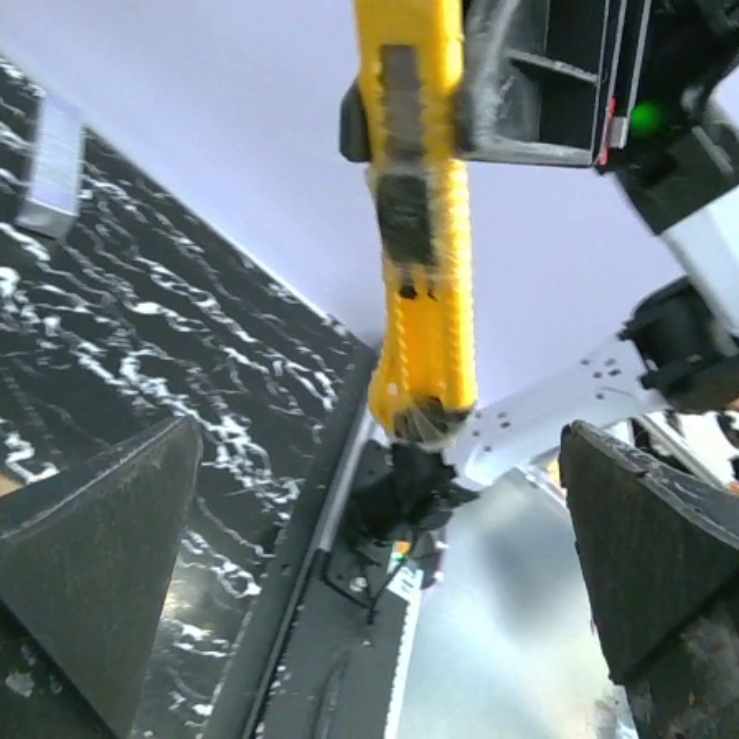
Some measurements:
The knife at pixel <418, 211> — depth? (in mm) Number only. 150
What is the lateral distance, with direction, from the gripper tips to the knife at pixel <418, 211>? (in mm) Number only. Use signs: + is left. -10
